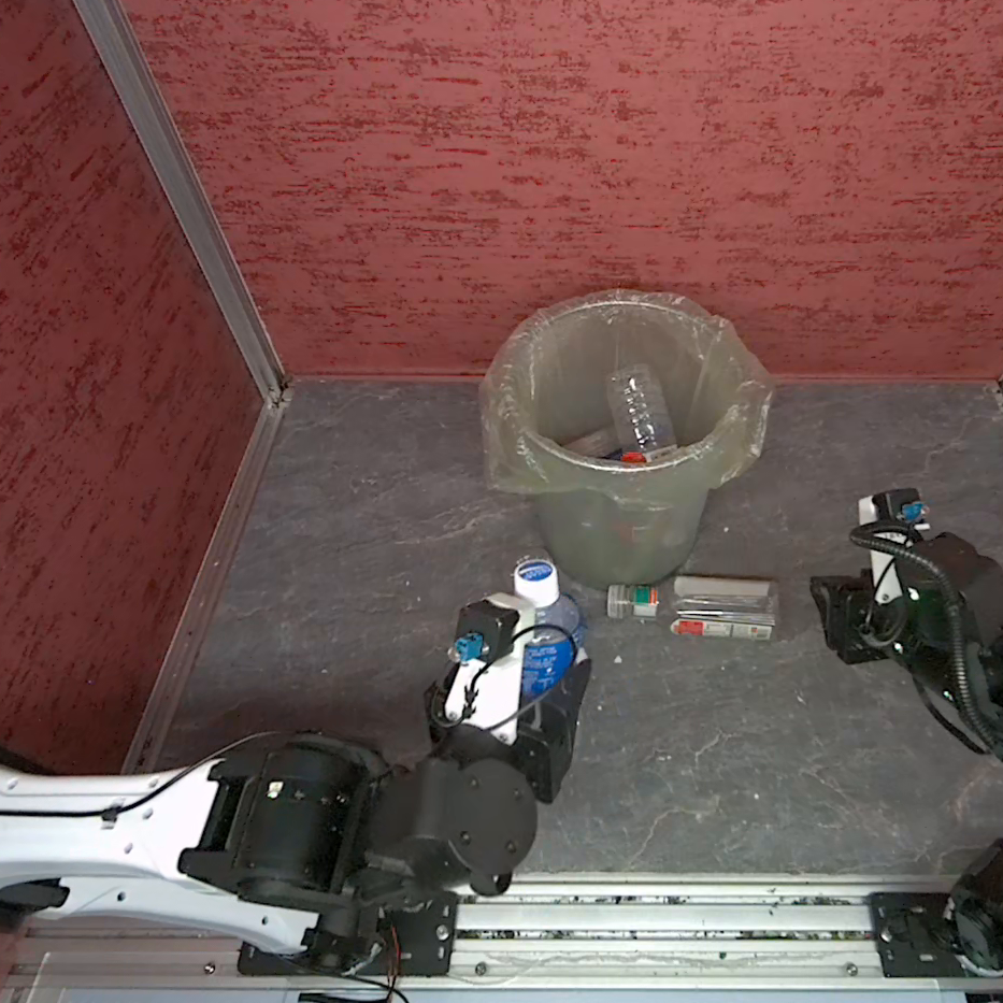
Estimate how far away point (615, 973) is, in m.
0.749
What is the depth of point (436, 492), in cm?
111.0
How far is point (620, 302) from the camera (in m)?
0.930
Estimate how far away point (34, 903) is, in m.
0.513
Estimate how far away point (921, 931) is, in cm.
75.4
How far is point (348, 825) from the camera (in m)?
0.464
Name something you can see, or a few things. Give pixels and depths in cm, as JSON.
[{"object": "blue cap clear bottle", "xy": [639, 418], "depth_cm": 95.0}, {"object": "green band square bottle", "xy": [701, 605], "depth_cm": 99.0}, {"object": "clear plastic bin liner", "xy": [669, 405], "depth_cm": 98.2}, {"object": "grey mesh waste bin", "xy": [670, 405], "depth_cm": 98.2}, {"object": "aluminium base rail", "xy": [591, 942], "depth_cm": 76.9}]
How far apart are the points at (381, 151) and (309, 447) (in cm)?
45.0
